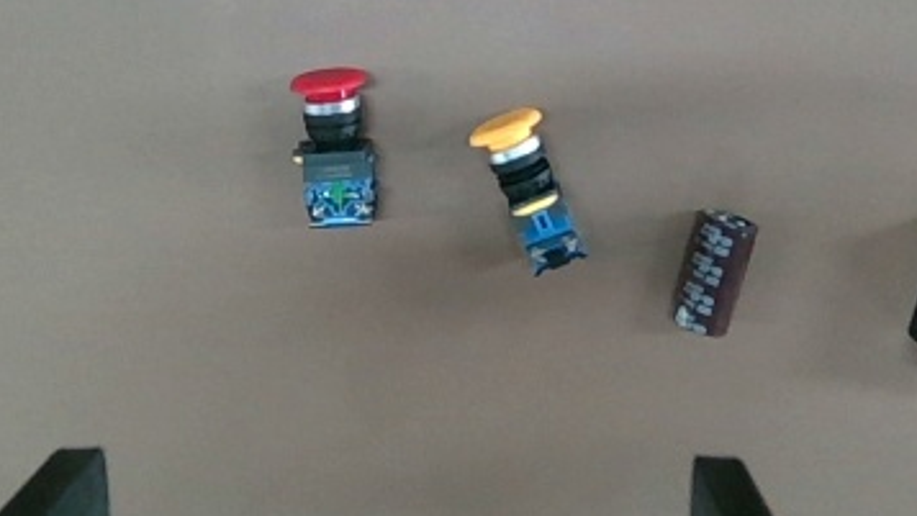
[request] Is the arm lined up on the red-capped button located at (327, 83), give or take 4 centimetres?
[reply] No
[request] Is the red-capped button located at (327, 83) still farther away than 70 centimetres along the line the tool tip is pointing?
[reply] No
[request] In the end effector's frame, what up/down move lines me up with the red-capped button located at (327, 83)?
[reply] Up: 3.9 centimetres
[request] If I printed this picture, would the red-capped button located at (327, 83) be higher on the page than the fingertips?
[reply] Yes
